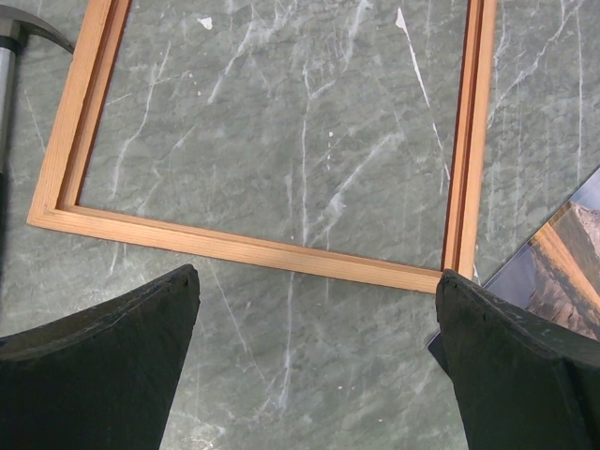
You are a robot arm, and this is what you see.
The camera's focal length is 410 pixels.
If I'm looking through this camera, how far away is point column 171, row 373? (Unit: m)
About 0.13 m.
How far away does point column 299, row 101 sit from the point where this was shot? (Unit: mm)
About 347 mm.
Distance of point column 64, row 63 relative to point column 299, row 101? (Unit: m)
About 0.18 m.
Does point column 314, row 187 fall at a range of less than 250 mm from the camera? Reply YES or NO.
NO.
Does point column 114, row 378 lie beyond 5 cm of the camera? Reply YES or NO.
YES.
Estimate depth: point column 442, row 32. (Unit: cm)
About 38 cm.
